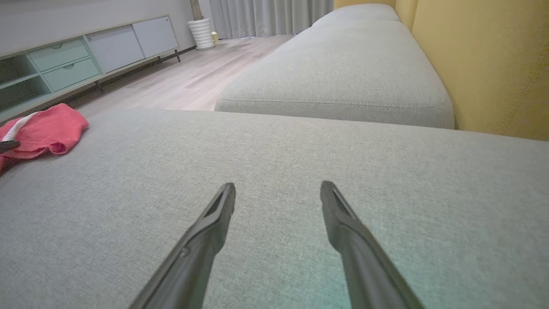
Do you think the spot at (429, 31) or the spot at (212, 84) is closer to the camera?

The spot at (429, 31).

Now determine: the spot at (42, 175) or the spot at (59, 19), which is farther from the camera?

The spot at (59, 19).

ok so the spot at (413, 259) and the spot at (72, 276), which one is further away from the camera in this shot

The spot at (72, 276).

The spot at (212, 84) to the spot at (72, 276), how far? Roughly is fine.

Approx. 1.83 meters.

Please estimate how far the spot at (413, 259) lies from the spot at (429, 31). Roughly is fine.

Approx. 0.96 meters.

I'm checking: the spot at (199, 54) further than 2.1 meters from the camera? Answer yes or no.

Yes.

